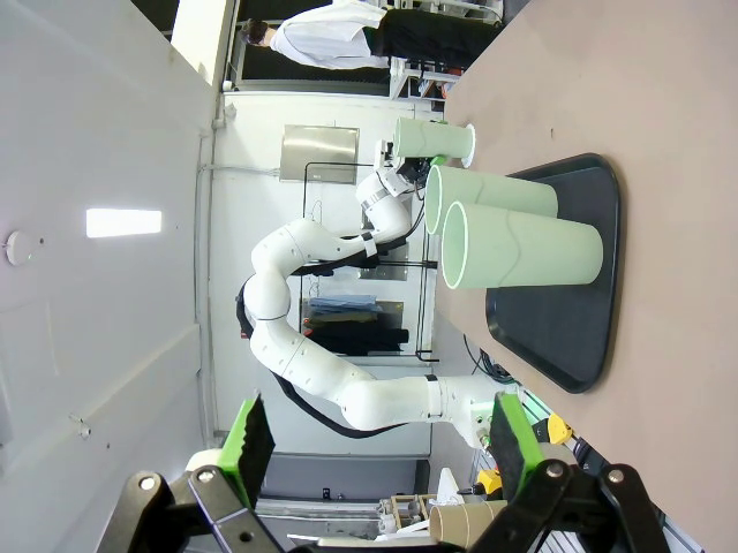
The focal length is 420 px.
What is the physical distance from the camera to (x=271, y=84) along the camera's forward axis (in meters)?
4.21

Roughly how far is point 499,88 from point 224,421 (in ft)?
14.72

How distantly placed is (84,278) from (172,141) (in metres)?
1.61

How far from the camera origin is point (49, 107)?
152.9 centimetres

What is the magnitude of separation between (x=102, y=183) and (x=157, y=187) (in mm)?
830

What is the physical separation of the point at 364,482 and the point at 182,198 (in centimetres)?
352.4

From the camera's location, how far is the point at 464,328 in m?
0.87

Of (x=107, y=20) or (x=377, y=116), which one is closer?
(x=107, y=20)

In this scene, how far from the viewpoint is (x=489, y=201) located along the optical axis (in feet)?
1.55

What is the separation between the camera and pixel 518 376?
0.59 meters

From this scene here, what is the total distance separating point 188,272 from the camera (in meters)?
3.84

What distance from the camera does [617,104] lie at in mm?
352

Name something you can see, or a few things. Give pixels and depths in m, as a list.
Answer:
- distant tray (554, 326): 0.492 m

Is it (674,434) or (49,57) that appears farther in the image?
(49,57)

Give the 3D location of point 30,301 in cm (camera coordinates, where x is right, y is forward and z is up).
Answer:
(-172.0, 158.4, -7.2)

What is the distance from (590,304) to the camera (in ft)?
1.35

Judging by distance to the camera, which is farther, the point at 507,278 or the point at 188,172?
the point at 188,172

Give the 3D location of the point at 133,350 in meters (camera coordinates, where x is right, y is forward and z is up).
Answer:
(-1.813, 2.755, -0.480)
